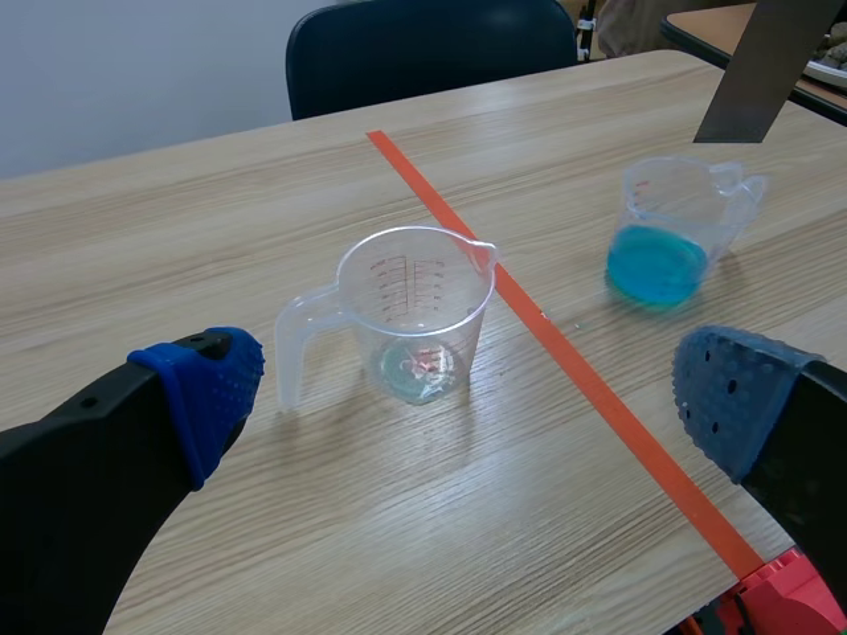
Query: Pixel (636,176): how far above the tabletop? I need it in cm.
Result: approx. 7.9 cm
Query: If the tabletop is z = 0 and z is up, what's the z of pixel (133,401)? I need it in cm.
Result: approx. 23.6 cm
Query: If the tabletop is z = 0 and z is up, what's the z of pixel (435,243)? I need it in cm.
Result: approx. 8.5 cm
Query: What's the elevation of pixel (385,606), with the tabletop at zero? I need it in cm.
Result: approx. 0.0 cm
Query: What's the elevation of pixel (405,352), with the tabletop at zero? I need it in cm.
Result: approx. 6.5 cm
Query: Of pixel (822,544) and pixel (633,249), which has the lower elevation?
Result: pixel (633,249)
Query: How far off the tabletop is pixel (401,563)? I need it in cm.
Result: approx. 0.0 cm
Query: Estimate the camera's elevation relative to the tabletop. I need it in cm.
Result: approx. 30.3 cm
